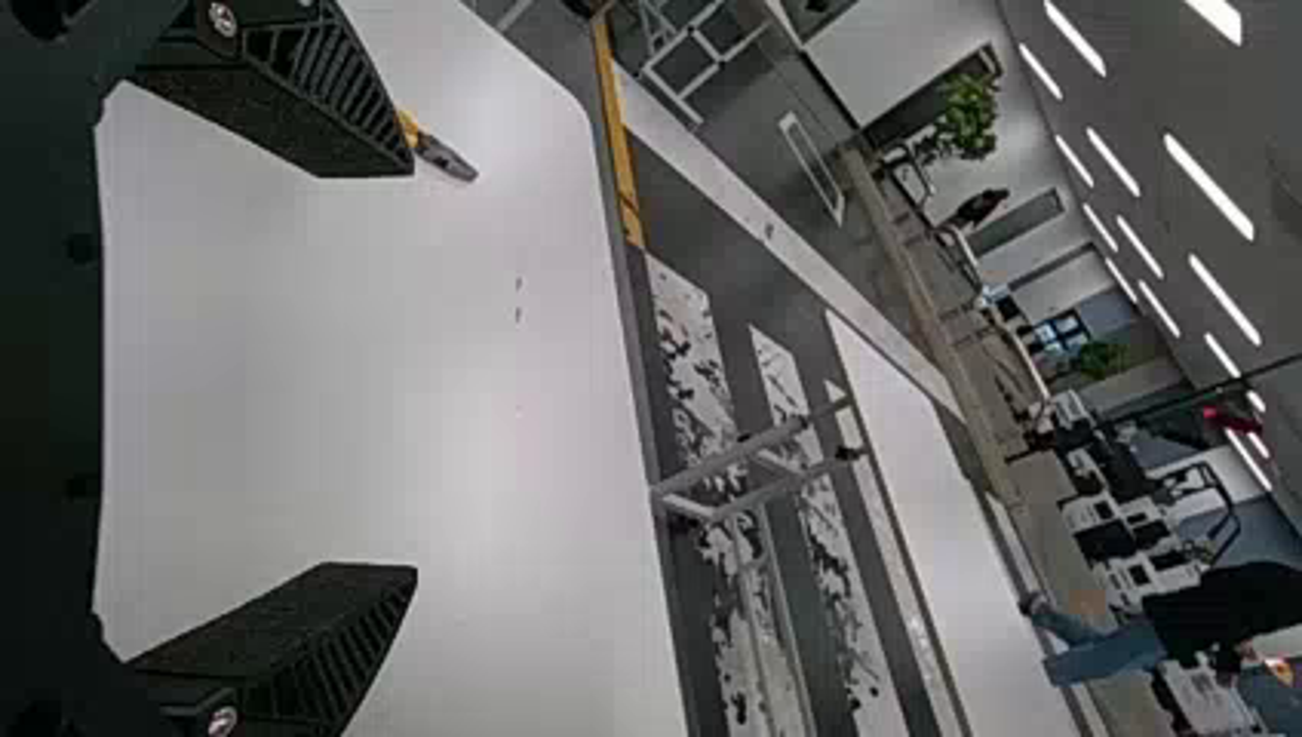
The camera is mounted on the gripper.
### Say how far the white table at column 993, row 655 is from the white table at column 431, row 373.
About 113.1 cm.

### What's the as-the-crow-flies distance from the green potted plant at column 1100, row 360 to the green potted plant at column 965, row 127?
About 493.8 cm.

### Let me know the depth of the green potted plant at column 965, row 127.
About 759.9 cm.

